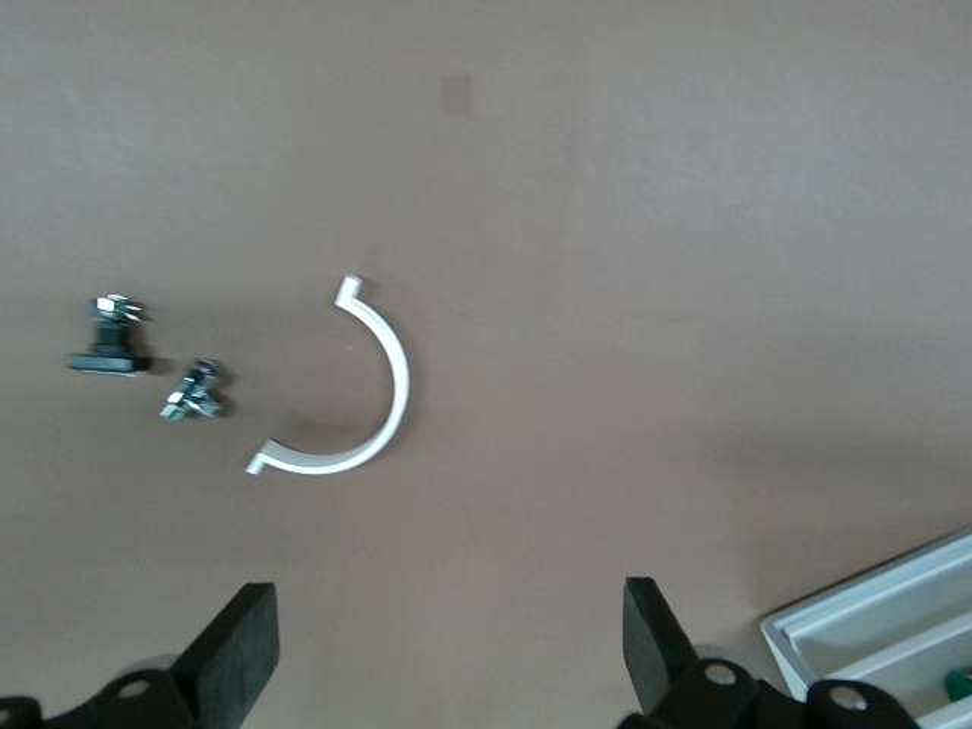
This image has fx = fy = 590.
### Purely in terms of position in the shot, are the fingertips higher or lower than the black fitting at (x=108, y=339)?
In the shot, the fingertips appear lower than the black fitting at (x=108, y=339).

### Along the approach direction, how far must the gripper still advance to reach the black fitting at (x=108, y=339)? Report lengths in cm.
I'd say 31.7 cm.

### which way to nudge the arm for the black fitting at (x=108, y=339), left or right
Easy: left.

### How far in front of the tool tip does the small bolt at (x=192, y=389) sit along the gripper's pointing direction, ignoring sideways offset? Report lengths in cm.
33.1 cm ahead.

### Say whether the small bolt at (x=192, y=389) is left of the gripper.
Yes.

